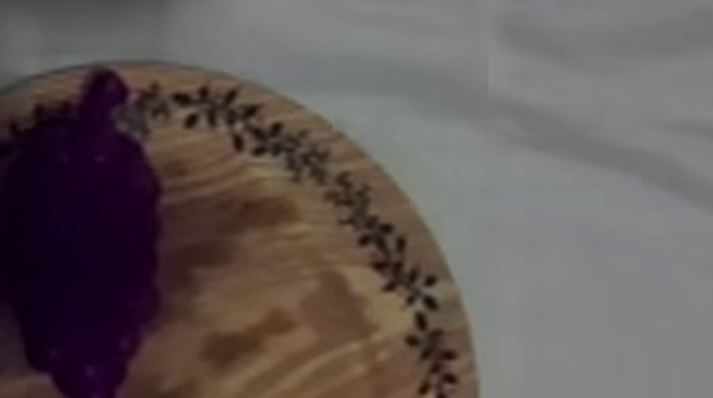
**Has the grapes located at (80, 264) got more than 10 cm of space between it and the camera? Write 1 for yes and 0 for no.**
1

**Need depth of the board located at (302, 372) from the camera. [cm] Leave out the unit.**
40.3

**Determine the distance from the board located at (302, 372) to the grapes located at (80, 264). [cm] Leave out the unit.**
12.4

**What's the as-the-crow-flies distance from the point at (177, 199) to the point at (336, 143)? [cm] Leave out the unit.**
7.5

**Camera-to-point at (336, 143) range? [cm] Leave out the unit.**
41.2

